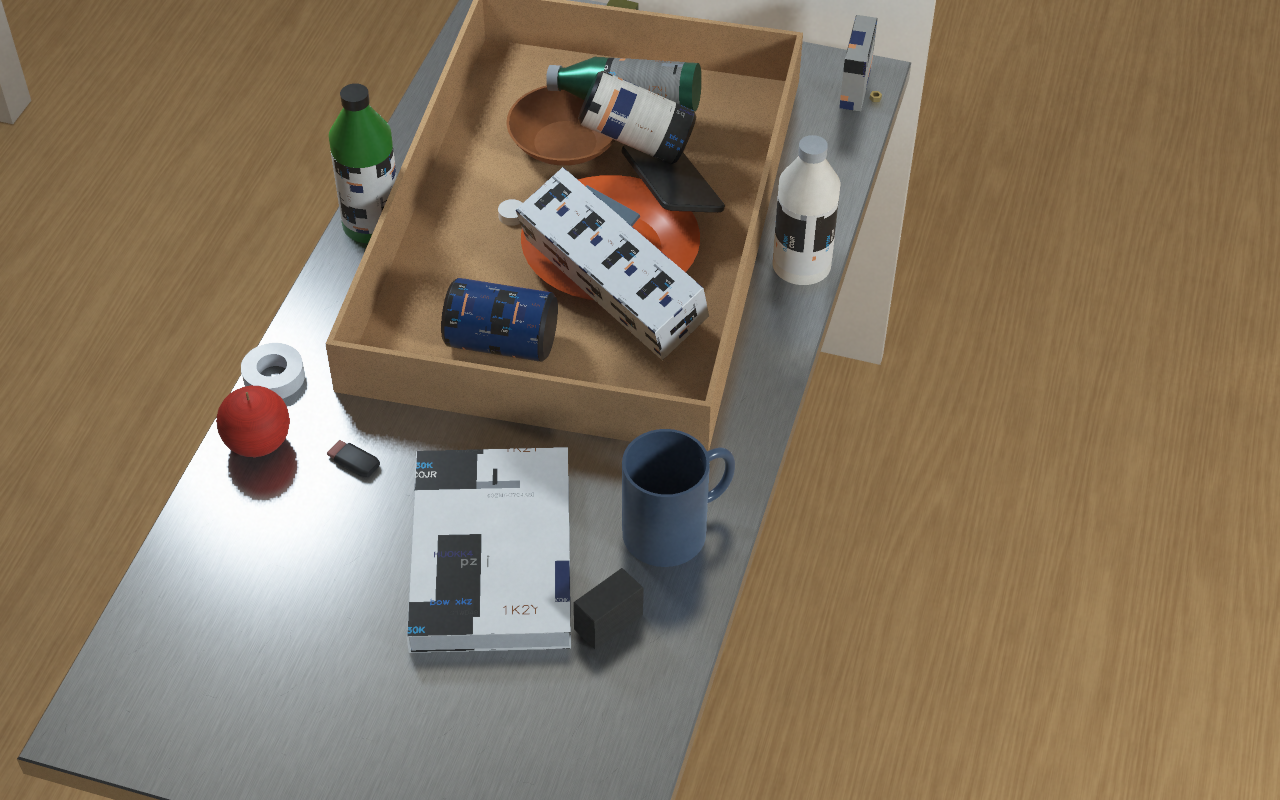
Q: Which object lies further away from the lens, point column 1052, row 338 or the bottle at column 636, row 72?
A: point column 1052, row 338
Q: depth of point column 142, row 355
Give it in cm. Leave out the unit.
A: 292
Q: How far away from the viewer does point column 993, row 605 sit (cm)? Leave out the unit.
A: 263
